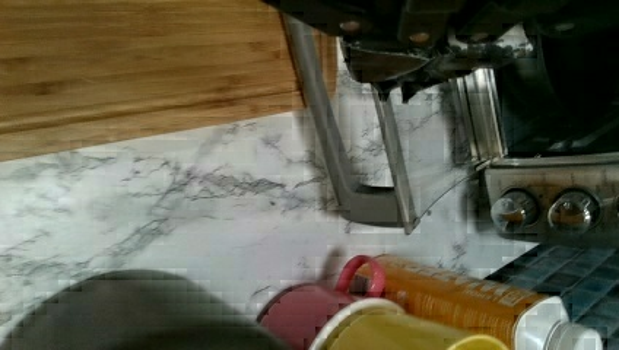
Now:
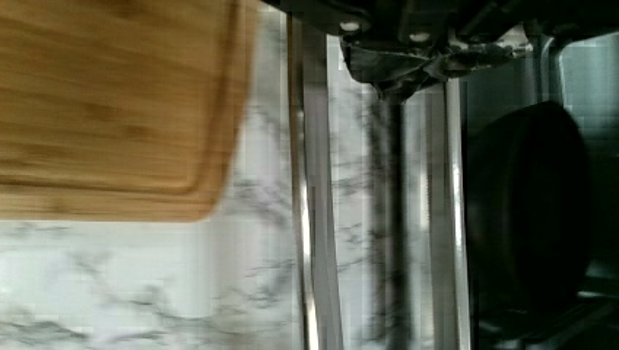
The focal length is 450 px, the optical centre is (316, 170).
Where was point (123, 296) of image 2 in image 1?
[295, 159]
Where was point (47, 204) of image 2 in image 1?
[248, 109]
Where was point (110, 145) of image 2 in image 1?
[268, 65]
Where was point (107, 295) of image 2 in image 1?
[286, 159]
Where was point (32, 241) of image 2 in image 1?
[241, 134]
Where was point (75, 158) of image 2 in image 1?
[253, 78]
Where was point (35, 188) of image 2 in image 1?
[240, 101]
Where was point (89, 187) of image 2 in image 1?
[265, 94]
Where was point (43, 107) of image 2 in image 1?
[229, 51]
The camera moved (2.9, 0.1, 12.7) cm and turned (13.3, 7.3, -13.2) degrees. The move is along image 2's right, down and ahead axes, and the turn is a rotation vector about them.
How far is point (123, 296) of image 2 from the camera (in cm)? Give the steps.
In image 1: (295, 159)
Lens distortion: small
Without the rotation = (295, 159) rotated by (-13.3, -7.3, 13.2) degrees = (227, 253)
Shift in x = 227 - 123 = 104 px
Pixels from centre = 227 - 316 = -89 px
Depth = (focal length * move right - pixels from centre * move ahead) / shift = (450 * 2.9 - (-89) * 12.7) / 104 = (1305 - (-1130.3)) / 104 = 2435.3 / 104 = 23.4 cm
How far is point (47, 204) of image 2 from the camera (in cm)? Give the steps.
In image 1: (248, 109)
Lens distortion: small
Without the rotation = (248, 109) rotated by (-13.3, -7.3, 13.2) degrees = (193, 192)
Shift in x = 193 - 47 = 146 px
Pixels from centre = 193 - 316 = -123 px
Depth = (focal length * move right - pixels from centre * move ahead) / shift = (450 * 2.9 - (-123) * 12.7) / 146 = (1305 - (-1562.1)) / 146 = 2867.1 / 146 = 19.6 cm
